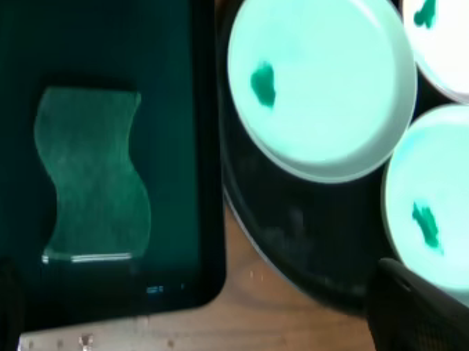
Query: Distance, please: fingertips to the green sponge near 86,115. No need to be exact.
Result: 22 cm.
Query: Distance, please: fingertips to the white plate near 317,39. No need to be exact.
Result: 33 cm.
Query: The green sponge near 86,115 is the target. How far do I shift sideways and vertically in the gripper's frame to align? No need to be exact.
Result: Left: 7 cm, then down: 6 cm.
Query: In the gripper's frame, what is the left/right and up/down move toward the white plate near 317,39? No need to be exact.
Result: Right: 11 cm, then down: 4 cm.
